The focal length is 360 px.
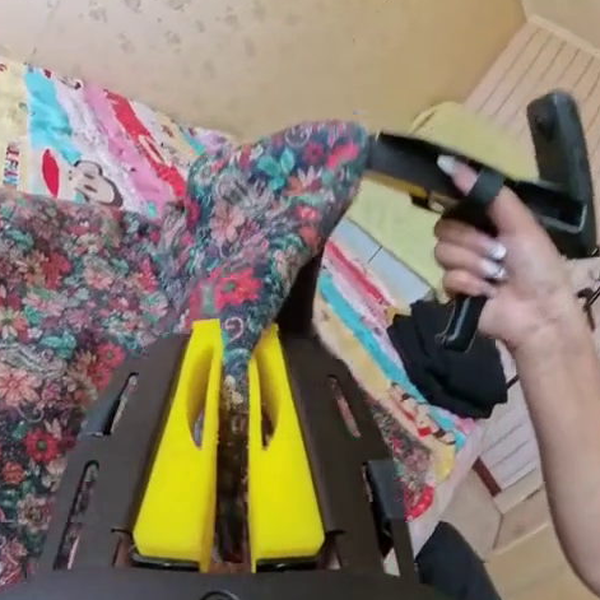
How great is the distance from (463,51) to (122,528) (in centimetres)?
250.4

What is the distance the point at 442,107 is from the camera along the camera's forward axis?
6.398 feet

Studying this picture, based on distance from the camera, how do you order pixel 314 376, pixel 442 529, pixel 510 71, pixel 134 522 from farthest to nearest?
1. pixel 510 71
2. pixel 442 529
3. pixel 314 376
4. pixel 134 522

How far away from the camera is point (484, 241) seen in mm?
225

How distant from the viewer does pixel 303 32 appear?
1295mm

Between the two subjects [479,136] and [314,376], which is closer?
[314,376]

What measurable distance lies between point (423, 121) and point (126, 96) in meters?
1.650

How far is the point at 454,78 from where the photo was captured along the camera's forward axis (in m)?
1.893

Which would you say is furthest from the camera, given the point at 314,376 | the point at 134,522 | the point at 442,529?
the point at 442,529

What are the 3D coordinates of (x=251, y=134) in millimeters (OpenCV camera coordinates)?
(-191, -731, 1501)

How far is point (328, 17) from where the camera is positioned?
1293mm

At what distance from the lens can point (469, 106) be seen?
6.776 feet

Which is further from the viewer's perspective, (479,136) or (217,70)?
(479,136)

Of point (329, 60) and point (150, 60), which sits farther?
point (329, 60)

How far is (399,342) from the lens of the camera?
89.4cm

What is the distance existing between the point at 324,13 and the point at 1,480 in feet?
5.756

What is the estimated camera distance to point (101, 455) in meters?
0.067

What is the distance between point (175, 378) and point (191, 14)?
1.427 metres

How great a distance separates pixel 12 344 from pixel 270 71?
5.007ft

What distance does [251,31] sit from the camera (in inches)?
46.67

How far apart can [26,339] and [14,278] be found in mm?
63

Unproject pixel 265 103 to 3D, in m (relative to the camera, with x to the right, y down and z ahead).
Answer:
(-0.121, -0.853, 1.453)

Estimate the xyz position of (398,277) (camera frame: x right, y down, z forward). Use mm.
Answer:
(544, -130, 1985)
